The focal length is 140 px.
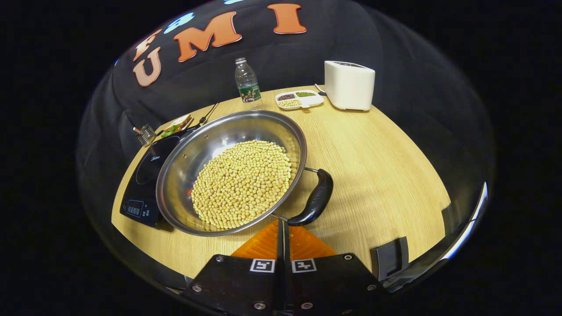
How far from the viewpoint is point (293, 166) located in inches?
8.78

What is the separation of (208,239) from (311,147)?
27.0cm

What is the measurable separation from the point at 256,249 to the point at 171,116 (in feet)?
3.460

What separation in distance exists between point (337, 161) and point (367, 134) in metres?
0.129

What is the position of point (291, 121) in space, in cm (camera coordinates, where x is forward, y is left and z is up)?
(21.9, -1.5, 7.3)

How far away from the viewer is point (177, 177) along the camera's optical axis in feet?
0.723

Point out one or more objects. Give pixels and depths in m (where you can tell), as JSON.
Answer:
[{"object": "sandwich", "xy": [178, 124], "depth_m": 0.457}, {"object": "black glass induction cooktop", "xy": [147, 175]}]

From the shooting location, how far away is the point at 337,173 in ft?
0.730

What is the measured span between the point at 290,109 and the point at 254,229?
1.241ft

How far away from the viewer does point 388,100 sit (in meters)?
0.572

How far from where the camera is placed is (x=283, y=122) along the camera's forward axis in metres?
0.233

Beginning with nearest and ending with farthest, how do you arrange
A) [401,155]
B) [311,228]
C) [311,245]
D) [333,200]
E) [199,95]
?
[311,245], [311,228], [333,200], [401,155], [199,95]

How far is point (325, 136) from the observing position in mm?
296

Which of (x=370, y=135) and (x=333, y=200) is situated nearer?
(x=333, y=200)

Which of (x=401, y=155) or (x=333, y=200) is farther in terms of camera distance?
(x=401, y=155)

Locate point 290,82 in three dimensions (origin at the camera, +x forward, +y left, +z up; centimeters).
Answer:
(65.6, -4.6, 48.6)

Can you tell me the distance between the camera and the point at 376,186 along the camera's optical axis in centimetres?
18.7

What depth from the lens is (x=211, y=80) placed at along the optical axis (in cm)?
58.0
